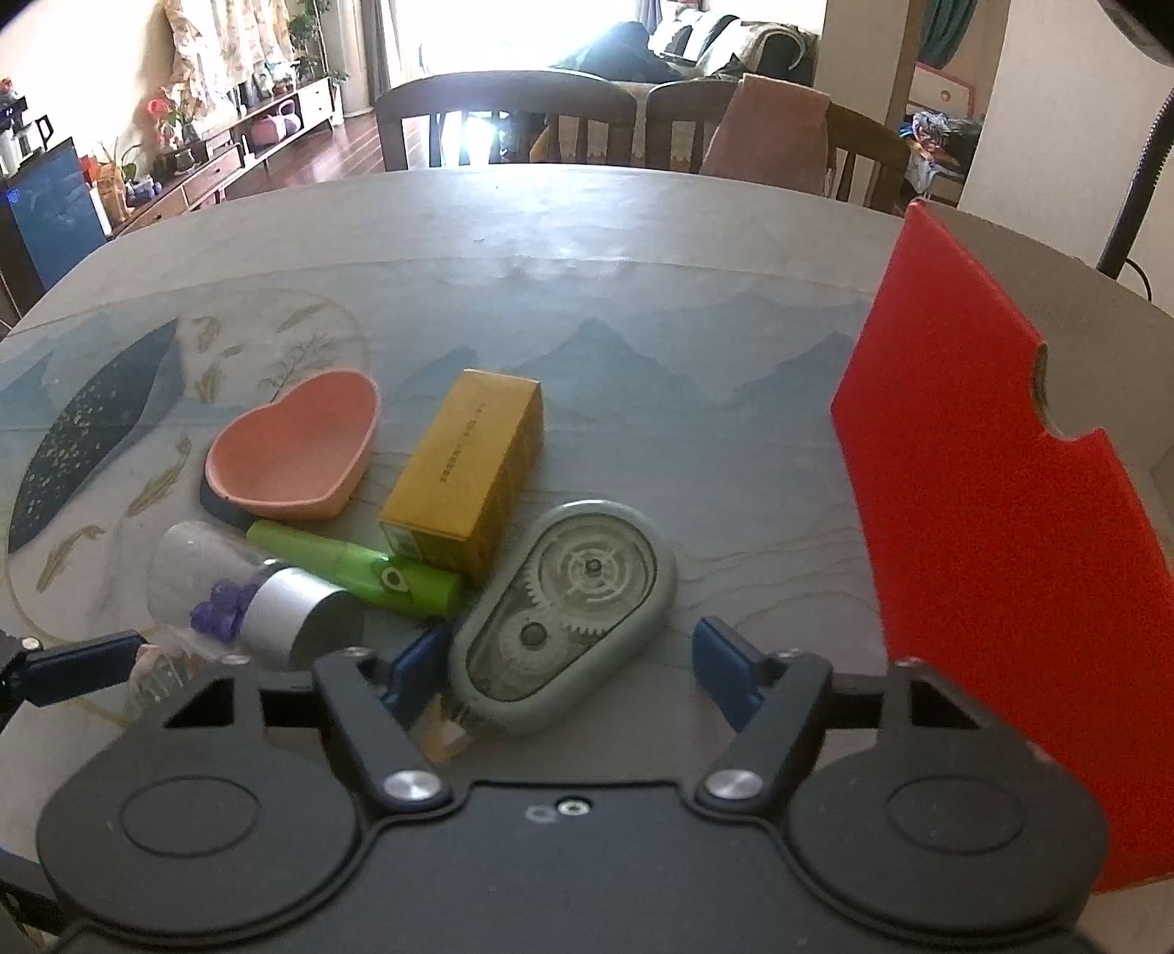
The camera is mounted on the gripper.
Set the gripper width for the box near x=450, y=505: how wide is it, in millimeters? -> ~37 millimeters
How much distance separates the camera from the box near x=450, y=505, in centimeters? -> ~15.5 centimeters
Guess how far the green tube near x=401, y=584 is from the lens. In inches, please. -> ~6.1 inches
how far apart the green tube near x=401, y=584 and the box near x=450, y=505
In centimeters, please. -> ~2.8 centimeters
